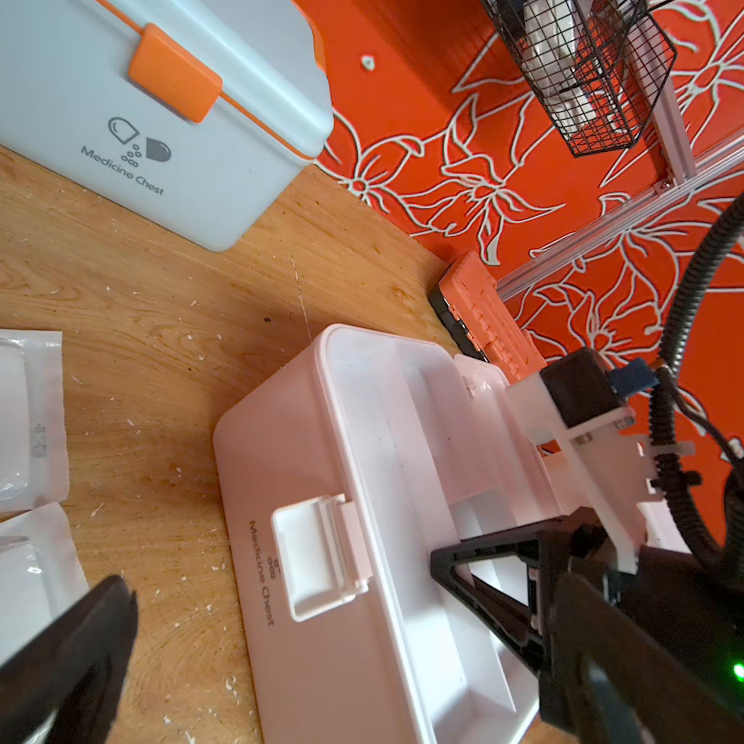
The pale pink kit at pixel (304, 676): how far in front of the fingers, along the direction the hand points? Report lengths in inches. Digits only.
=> 2.6
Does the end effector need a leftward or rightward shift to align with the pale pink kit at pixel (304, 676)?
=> left
